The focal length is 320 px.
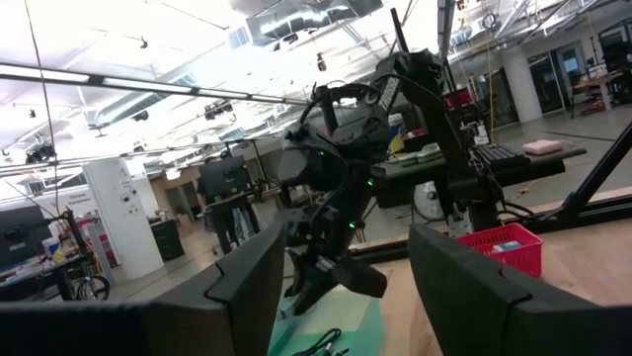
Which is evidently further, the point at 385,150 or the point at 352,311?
the point at 352,311

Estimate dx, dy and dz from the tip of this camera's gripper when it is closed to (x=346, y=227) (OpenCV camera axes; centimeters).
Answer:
(2.3, 3.8, 28.1)

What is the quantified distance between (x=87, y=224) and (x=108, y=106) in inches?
64.14

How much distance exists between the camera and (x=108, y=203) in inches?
168.89

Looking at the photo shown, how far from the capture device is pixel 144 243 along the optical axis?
452.6 cm

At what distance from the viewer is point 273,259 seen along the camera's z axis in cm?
8.4

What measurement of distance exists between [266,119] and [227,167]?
146.7cm

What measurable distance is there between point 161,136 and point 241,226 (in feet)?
7.38

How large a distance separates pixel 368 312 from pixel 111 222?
189.83 inches

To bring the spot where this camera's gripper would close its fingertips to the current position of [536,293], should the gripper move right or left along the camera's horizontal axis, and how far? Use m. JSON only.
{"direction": "right", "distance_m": 0.032}

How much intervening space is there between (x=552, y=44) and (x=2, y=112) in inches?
265.66

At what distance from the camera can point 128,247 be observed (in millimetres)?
4388

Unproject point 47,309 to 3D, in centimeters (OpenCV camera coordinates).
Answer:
(-3.0, 1.4, 3.5)

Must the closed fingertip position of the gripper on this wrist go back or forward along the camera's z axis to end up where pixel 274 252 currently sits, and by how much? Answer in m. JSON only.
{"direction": "back", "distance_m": 0.024}

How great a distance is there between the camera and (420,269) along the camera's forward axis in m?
0.09

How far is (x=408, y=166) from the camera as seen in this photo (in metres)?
1.15

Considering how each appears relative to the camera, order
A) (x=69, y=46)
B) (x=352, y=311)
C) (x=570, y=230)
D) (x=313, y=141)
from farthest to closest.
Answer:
(x=69, y=46) → (x=570, y=230) → (x=352, y=311) → (x=313, y=141)

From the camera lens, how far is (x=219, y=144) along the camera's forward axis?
16.574 ft

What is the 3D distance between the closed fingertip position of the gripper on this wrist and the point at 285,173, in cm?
27.6

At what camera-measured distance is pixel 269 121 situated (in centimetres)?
498.0

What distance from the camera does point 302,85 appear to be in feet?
15.91

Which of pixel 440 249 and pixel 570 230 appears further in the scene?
pixel 570 230

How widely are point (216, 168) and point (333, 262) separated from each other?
3.56 meters

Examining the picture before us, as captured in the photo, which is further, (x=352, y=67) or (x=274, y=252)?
(x=352, y=67)

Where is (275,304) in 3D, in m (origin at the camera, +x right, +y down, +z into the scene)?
(-0.012, 0.034, 0.088)

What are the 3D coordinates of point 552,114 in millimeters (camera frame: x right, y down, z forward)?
(3344, -955, 4525)

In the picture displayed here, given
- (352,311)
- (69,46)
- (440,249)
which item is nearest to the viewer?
(440,249)
